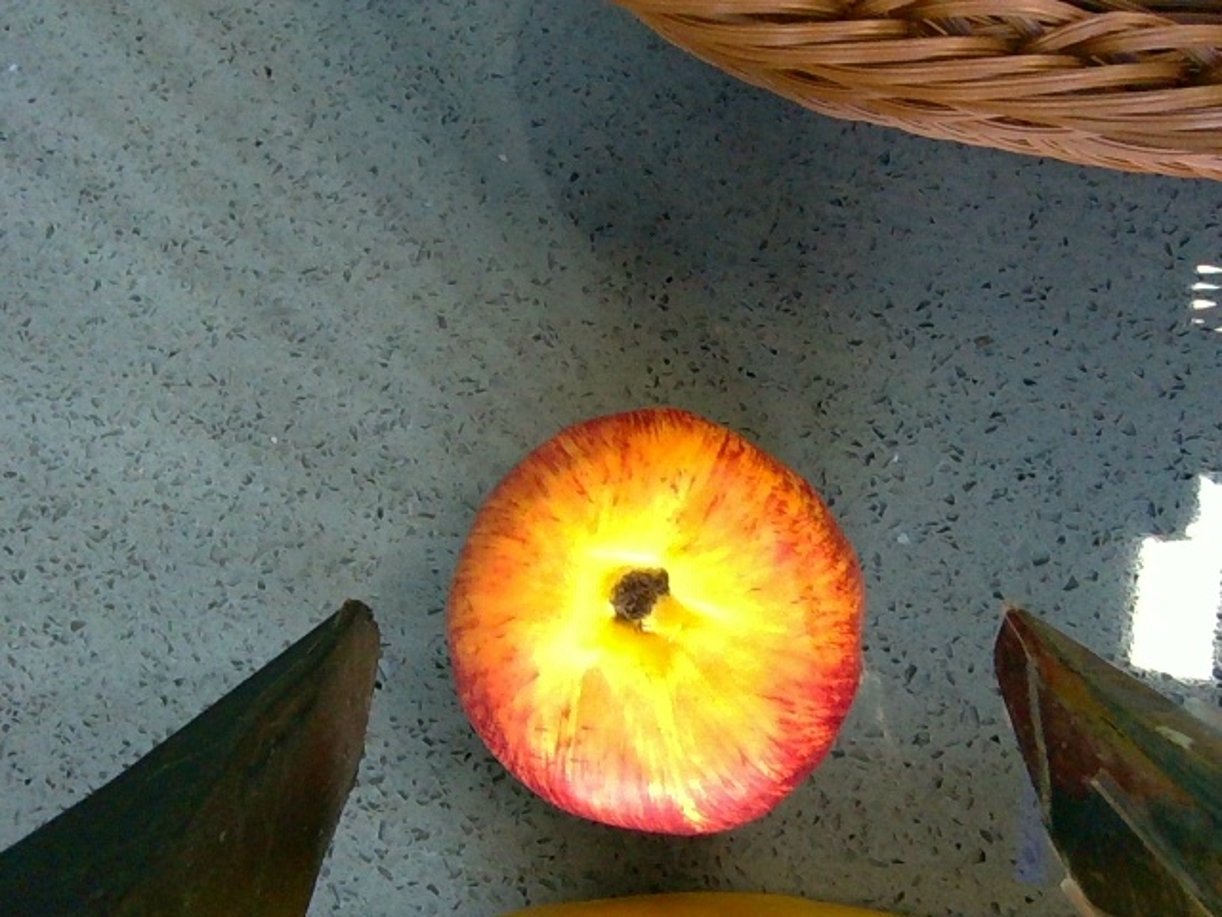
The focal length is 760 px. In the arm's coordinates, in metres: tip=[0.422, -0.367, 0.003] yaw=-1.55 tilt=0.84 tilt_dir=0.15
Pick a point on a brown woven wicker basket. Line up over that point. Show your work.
Brown woven wicker basket: at (1110, 85)
Where the gripper would land: (679, 634)
Error right in the image ≈ 0.068 m
Error up in the image ≈ 0.082 m
Image right, in the arm's axes = (cos(yaw), sin(yaw)) = (cos(-1.55), sin(-1.55)) = (0.021, -1.000)
Image up, in the arm's axes = (-sin(yaw), cos(yaw)) = (1.000, 0.021)
Move = error right × image right + error up × image up = 0.068 × (0.021, -1.000) + 0.082 × (1.000, 0.021) = (0.083, -0.066) m
New position = tip + move = (0.422, -0.367) + (0.083, -0.066) = (0.505, -0.433) m
Distance to move = √(0.083² + (-0.066)²) = 0.106 m
Lined up already (within 0.02 m)? 0.106 ≥ 0.02, so no
